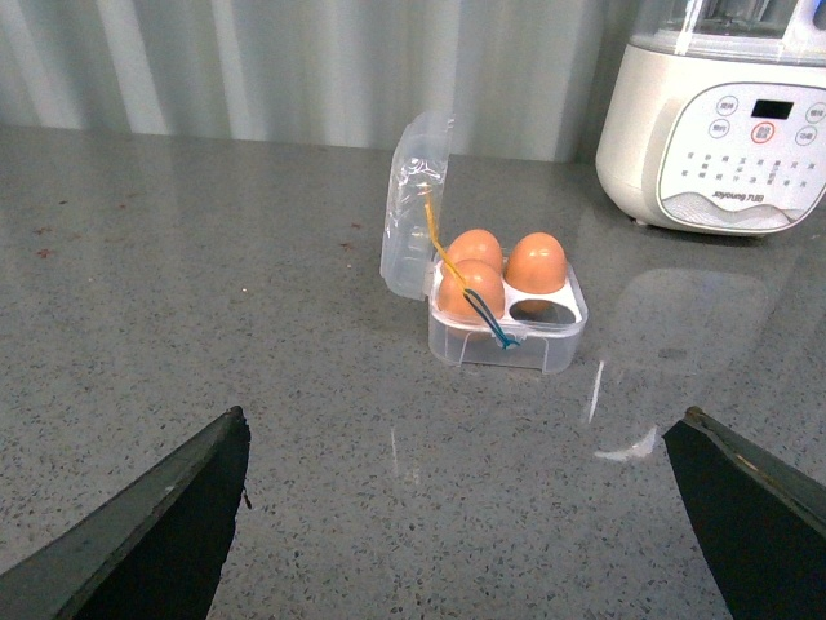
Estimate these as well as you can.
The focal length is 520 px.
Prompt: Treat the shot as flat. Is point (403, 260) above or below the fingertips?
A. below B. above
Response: B. above

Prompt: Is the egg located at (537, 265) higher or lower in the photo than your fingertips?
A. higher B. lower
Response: A. higher

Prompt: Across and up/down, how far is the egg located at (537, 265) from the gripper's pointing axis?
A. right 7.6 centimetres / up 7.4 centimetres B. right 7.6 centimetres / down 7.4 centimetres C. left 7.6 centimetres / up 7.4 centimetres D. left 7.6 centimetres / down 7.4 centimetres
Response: B. right 7.6 centimetres / down 7.4 centimetres

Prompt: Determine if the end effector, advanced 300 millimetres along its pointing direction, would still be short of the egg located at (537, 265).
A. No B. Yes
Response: A. No

